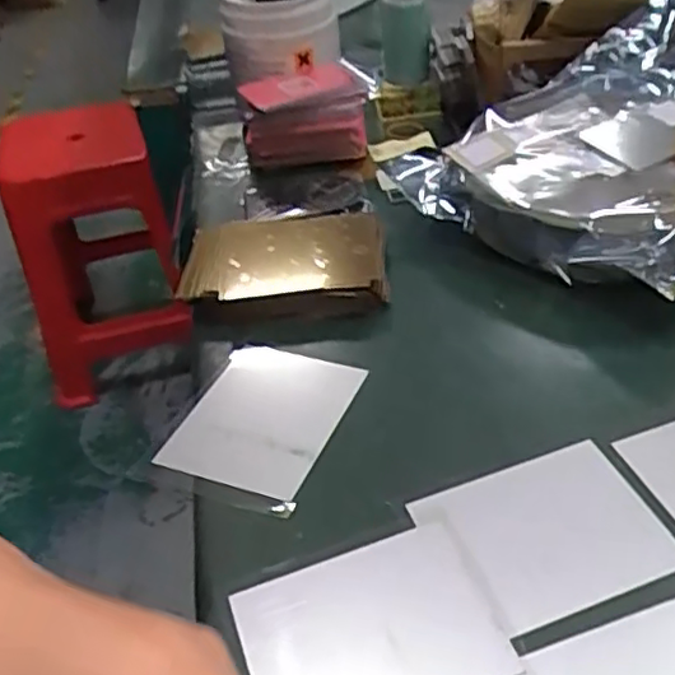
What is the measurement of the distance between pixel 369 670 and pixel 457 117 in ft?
1.676

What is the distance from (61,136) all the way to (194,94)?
0.813m

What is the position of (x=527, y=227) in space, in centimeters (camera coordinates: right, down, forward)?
(11.9, -6.7, 46.7)

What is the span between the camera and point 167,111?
721 millimetres

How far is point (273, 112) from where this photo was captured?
608 millimetres

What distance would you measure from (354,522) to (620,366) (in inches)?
6.90

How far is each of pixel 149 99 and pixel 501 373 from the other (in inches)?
19.41

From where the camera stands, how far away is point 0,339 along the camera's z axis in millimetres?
1693

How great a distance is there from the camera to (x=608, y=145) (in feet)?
1.634

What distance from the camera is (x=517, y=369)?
40.0 cm

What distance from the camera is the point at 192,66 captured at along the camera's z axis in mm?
751

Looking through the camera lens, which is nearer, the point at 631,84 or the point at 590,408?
the point at 590,408

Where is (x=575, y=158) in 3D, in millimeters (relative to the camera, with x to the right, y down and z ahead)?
(156, -116, 496)

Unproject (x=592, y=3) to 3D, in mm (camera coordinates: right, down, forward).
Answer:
(202, -261, 610)

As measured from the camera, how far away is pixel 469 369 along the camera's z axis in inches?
16.04

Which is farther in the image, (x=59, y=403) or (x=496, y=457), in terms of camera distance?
(x=59, y=403)

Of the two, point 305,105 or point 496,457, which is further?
point 305,105

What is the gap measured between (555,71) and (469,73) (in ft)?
0.295

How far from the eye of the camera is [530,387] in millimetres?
388

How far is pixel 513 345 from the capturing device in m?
0.419

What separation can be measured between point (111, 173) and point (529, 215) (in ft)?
3.429

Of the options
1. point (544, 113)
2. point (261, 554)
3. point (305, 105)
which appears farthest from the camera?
point (305, 105)

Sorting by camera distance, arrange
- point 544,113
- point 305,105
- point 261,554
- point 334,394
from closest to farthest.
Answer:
point 261,554
point 334,394
point 544,113
point 305,105
